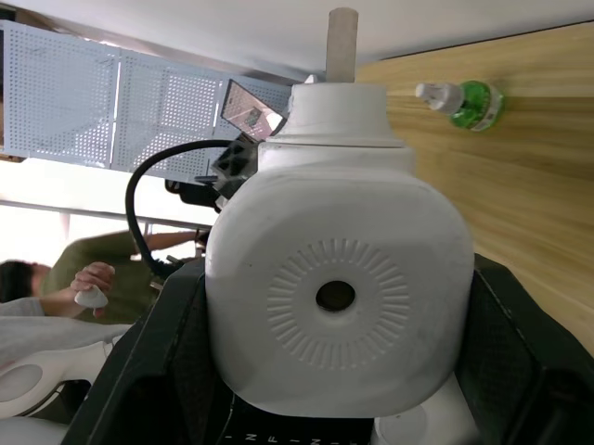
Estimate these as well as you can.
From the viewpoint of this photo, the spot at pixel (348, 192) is 69mm away.
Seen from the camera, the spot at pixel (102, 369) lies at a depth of 61mm.
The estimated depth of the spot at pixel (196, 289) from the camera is 76mm.
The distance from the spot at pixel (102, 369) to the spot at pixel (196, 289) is 22mm.
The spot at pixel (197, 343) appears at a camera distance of 72mm.
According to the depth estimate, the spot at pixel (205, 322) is 78mm from the camera.
